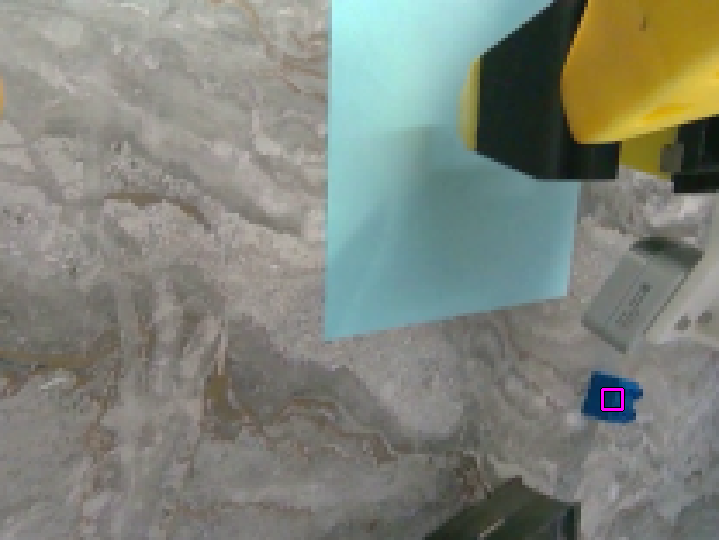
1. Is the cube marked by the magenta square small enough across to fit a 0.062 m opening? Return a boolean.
true
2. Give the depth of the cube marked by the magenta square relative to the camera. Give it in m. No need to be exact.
0.40
